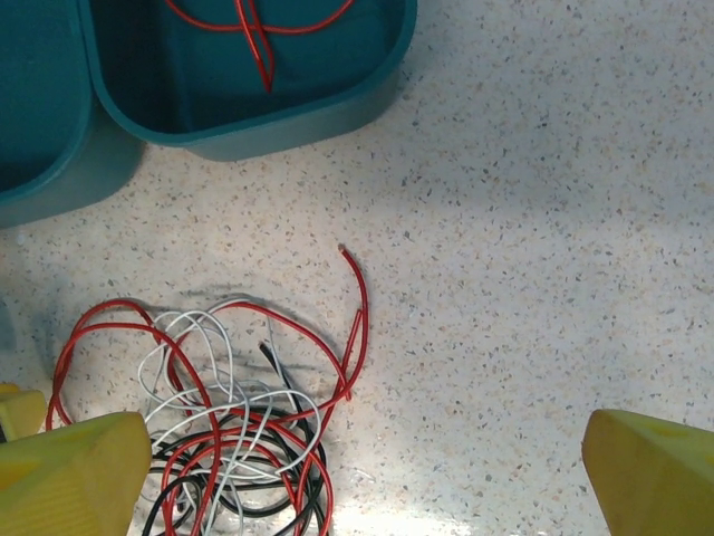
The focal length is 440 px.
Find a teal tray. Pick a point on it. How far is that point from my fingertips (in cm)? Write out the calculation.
Where the fingertips would meet: pixel (365, 434), depth ≈ 9.3 cm
Teal tray: pixel (180, 84), depth ≈ 27.5 cm
Ahead = object depth − fingertip depth = 27.5 − 9.3 = 18.2 cm
Right of the fingertips ≈ -11.5 cm
Down from the fingertips ≈ -15.4 cm
Distance = √(ahead² + right² + down²) = √(18.2² + (-11.5)² + (-15.4)²) = 26.5 cm
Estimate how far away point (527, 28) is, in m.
0.26
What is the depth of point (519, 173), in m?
0.25
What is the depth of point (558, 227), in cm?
24.8
